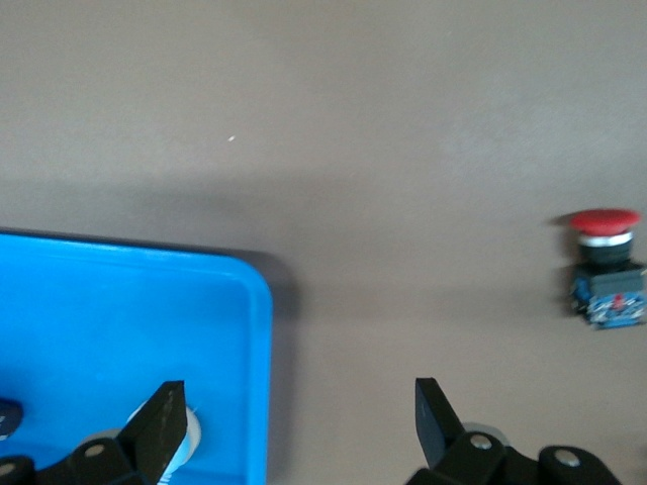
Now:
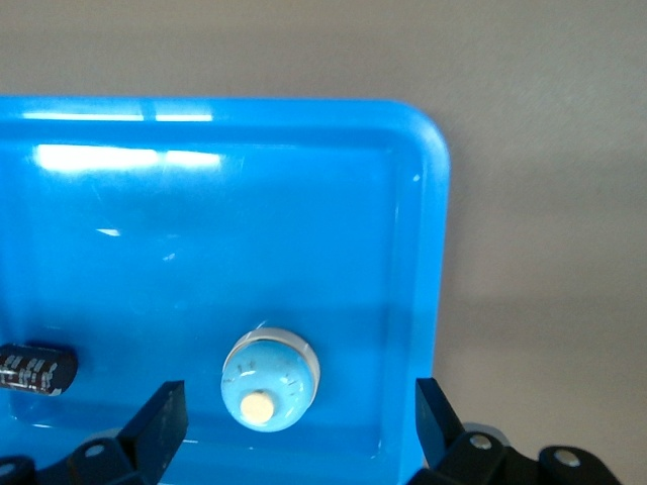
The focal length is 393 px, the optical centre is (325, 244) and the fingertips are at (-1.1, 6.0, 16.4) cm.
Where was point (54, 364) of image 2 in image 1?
[2, 416]
